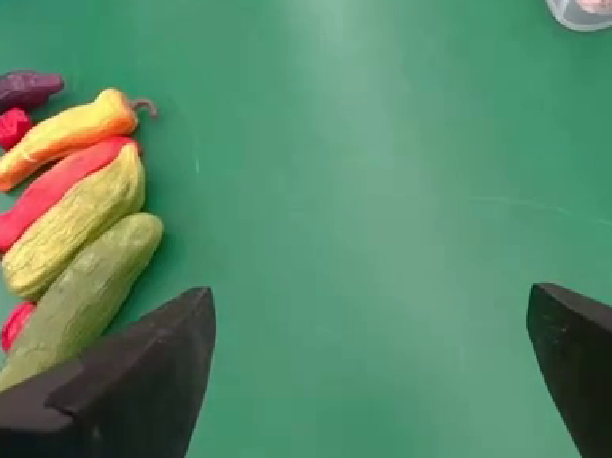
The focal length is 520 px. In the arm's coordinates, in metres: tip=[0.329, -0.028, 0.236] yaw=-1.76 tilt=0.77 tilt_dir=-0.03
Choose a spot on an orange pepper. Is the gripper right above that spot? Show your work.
Orange pepper: pixel (62, 134)
Where the gripper would land: (385, 398)
Gap right in the image ≈ -0.229 m
Gap up in the image ≈ 0.185 m
Image right, in the arm's axes = (cos(yaw), sin(yaw)) = (cos(-1.76), sin(-1.76)) = (-0.188, -0.982)
Image up, in the arm's axes = (-sin(yaw), cos(yaw)) = (0.982, -0.188)
Move = gap right * image right + gap up * image up = -0.229 * (-0.188, -0.982) + 0.185 * (0.982, -0.188) = (0.225, 0.190) m
Goal = tip + move = (0.329, -0.028) + (0.225, 0.190) = (0.554, 0.162) m
Length of the move = sqrt(0.225^2 + 0.190^2) = 0.294 m
Lined up (within 0.02 m)? 0.294 >= 0.02, so no
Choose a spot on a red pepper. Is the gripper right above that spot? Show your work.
Red pepper: pixel (46, 193)
Where the gripper would land: (385, 398)
Gap right in the image ≈ -0.232 m
Gap up in the image ≈ 0.137 m
Image right, in the arm's axes = (cos(yaw), sin(yaw)) = (cos(-1.76), sin(-1.76)) = (-0.188, -0.982)
Image up, in the arm's axes = (-sin(yaw), cos(yaw)) = (0.982, -0.188)
Move = gap right * image right + gap up * image up = -0.232 * (-0.188, -0.982) + 0.137 * (0.982, -0.188) = (0.178, 0.202) m
Goal = tip + move = (0.329, -0.028) + (0.178, 0.202) = (0.507, 0.174) m
Length of the move = sqrt(0.178^2 + 0.202^2) = 0.269 m
Lined up (within 0.02 m)? 0.269 >= 0.02, so no
